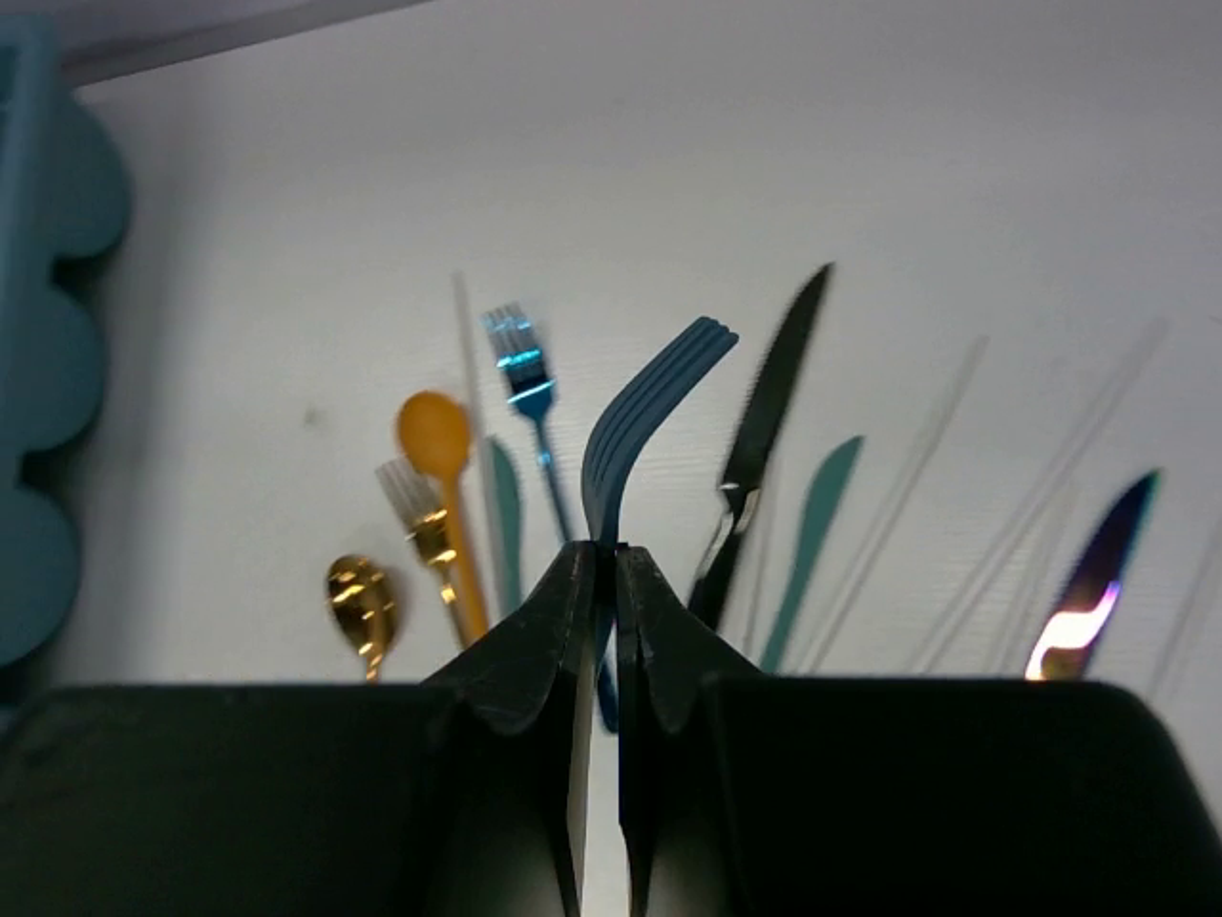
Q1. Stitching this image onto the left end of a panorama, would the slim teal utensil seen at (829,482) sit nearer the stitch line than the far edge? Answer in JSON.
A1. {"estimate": "yes"}

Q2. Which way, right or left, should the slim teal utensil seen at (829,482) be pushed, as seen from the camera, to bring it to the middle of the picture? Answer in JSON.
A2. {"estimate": "left"}

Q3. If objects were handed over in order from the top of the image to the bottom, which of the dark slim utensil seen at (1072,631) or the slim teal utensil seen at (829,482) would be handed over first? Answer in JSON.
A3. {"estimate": "the slim teal utensil"}

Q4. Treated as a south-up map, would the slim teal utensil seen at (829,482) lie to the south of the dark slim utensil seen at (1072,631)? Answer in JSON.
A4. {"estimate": "yes"}

